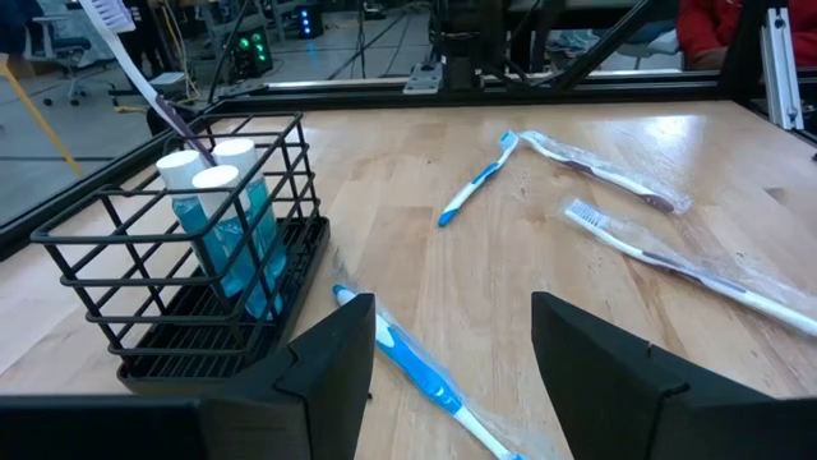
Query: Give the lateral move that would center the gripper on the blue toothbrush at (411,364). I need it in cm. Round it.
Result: left 1 centimetre
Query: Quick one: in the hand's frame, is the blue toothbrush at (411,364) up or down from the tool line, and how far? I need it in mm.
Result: down 81 millimetres
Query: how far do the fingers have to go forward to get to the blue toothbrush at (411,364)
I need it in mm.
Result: 81 millimetres
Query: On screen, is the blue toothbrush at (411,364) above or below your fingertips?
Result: below
